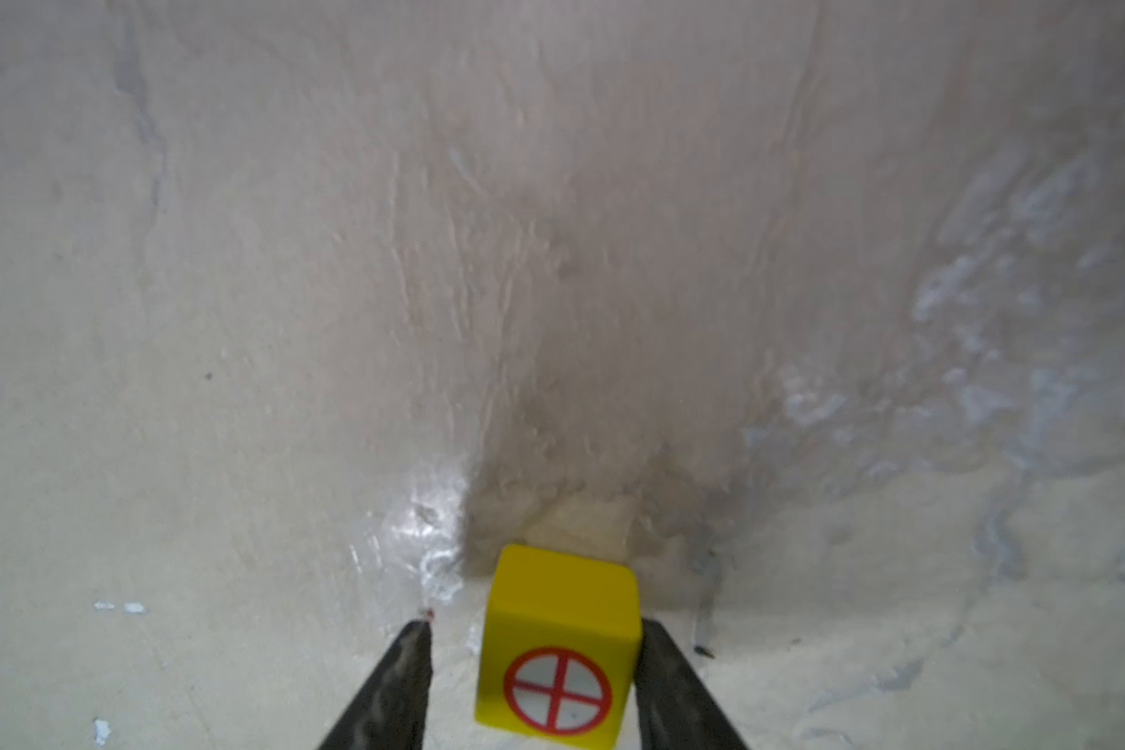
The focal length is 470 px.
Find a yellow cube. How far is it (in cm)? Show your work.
Location: (562, 641)
Edge pixels: (484, 632), (635, 664)
Apparent span = √((635 - 484)² + (664 - 632)²) = 154 px
Real span ≈ 2.8 cm
Distance from the camera = focal length × real span / apparent span = 470 × 2.8 / 154 = 8.5 cm
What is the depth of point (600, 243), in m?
0.085
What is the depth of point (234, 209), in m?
0.091
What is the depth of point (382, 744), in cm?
6.6
